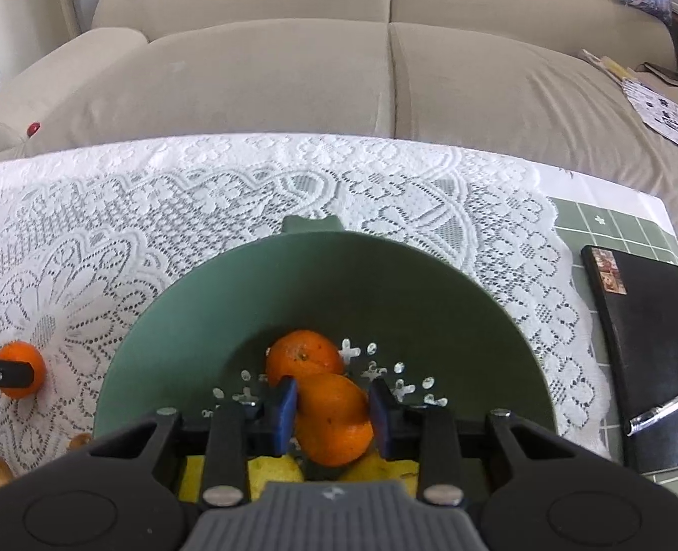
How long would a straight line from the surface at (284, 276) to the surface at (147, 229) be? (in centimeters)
It's about 19.8 cm.
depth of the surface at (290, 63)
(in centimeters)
I'd say 58.4 cm.
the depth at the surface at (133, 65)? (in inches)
Roughly 26.2 in.
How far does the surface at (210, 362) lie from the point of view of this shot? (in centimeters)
That's 20.4 cm.
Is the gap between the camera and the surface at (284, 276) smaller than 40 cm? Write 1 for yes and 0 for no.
1
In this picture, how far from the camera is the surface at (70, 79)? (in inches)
About 26.5 in from the camera.
